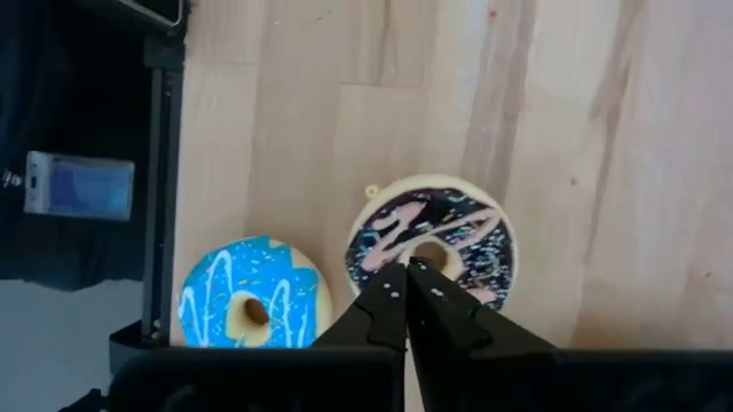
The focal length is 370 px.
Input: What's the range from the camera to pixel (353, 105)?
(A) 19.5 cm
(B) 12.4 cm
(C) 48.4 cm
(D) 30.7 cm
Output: A
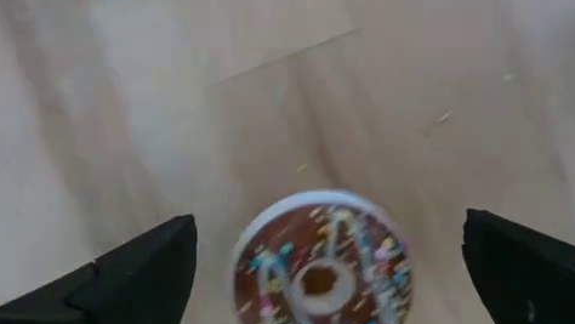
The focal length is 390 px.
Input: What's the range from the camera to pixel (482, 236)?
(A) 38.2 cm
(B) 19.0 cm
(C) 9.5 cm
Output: C
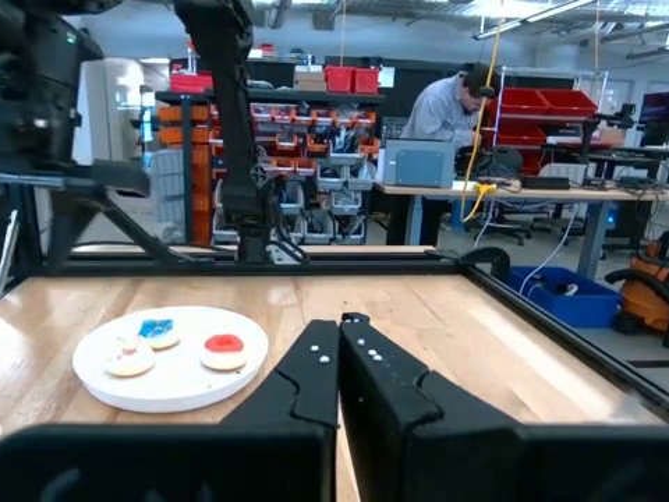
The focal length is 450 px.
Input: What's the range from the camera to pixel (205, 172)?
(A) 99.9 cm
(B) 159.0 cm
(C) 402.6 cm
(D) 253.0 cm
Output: D
